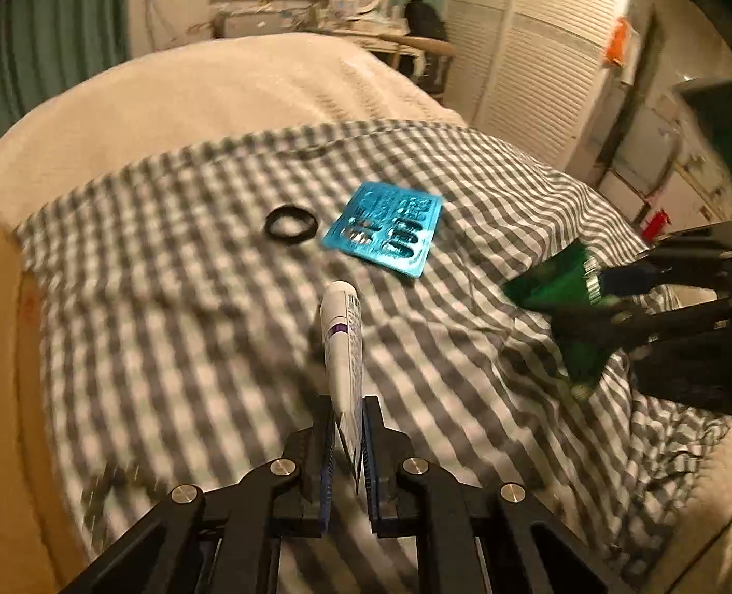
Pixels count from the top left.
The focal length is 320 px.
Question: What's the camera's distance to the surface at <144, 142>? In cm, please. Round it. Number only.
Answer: 21

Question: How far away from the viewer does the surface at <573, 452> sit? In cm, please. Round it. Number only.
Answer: 13

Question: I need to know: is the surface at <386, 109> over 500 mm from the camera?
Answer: no

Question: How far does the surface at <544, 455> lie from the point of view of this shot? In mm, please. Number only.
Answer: 127

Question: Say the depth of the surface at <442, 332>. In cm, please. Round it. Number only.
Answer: 17

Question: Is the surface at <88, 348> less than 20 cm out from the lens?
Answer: yes

